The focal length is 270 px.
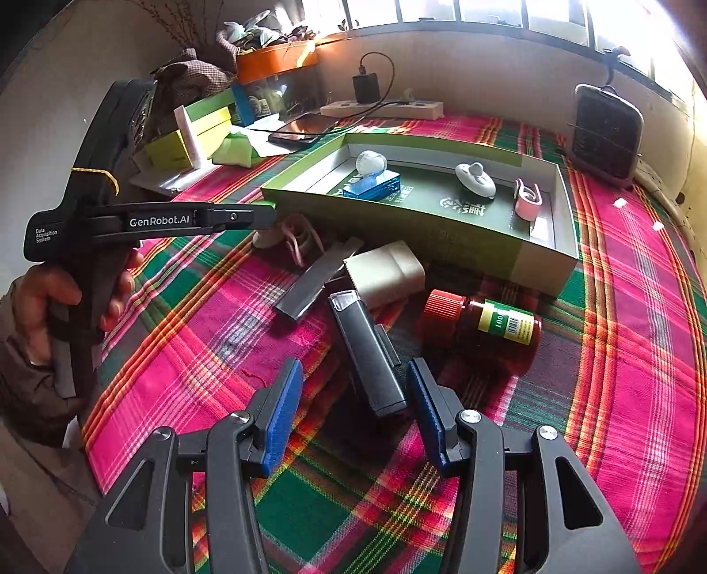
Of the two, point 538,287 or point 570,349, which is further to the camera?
point 538,287

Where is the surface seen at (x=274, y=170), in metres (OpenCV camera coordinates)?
(-0.105, -0.172, 0.332)

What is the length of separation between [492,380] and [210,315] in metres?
0.18

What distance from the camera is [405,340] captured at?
0.466ft

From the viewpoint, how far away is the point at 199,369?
149 mm

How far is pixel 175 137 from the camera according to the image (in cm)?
42.2

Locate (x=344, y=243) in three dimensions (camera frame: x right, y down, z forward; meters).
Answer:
(-0.005, -0.037, 0.189)

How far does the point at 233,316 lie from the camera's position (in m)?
0.17

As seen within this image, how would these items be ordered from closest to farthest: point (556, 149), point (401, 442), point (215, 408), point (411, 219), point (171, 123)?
point (401, 442), point (215, 408), point (411, 219), point (556, 149), point (171, 123)

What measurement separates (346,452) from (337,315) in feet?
0.21

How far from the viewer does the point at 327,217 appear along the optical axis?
19.7cm

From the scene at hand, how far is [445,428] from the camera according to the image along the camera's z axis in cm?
7.0

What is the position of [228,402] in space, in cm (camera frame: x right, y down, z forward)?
(-6.9, 6.0, 13.3)

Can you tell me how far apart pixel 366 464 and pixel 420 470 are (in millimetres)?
24

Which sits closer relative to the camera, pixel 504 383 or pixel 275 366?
pixel 504 383

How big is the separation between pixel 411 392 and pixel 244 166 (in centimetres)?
39.4

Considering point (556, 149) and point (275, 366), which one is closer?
point (275, 366)

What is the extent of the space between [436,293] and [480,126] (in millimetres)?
428

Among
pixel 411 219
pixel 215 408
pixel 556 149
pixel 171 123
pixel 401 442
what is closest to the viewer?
pixel 401 442

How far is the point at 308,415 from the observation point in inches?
4.86

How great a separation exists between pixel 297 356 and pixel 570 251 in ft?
0.58

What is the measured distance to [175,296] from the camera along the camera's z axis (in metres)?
0.20

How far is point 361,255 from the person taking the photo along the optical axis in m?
0.16
